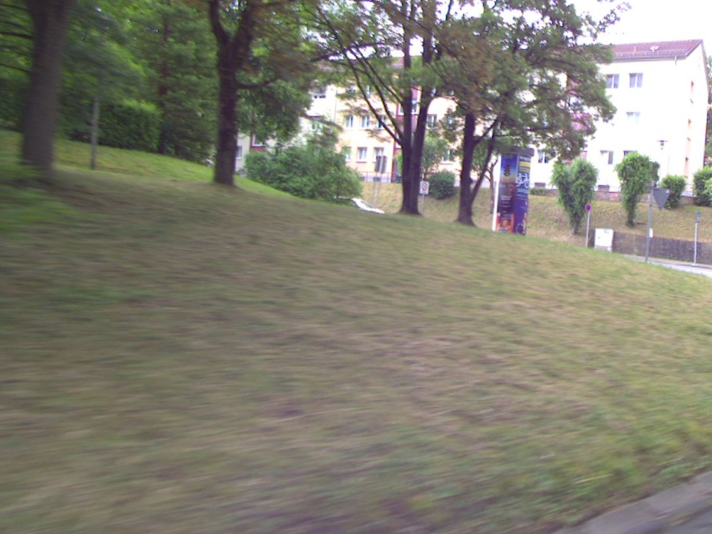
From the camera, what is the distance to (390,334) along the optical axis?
5.36m

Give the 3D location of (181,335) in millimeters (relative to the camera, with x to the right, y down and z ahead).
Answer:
(-1125, 433, 4919)

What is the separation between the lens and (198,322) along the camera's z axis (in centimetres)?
523

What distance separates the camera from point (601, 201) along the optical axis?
4568cm

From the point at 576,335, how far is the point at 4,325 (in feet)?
14.0

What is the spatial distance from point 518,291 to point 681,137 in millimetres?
44866

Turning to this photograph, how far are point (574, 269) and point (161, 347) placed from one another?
728 centimetres

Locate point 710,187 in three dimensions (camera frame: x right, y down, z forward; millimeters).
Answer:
(21383, -4597, 39714)

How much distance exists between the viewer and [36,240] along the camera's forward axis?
23.4ft

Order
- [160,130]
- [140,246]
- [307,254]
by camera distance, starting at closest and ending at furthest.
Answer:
[140,246]
[307,254]
[160,130]

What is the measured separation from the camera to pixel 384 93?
2424 centimetres

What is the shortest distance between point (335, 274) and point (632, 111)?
155 feet

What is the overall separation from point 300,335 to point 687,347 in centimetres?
350

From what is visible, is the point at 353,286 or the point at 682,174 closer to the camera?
the point at 353,286

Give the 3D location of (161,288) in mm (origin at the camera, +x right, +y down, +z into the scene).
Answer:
(-1514, 163, 5942)

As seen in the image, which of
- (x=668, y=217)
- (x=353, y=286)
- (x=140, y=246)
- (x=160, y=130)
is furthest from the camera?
(x=668, y=217)

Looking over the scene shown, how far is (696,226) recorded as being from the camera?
40.5 metres

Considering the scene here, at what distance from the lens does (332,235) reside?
10.2 m

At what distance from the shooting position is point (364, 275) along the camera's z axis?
24.6 ft

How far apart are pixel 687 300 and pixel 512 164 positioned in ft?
63.4

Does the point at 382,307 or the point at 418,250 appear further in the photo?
the point at 418,250

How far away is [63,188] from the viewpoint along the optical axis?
33.6ft

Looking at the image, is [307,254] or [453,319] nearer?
[453,319]
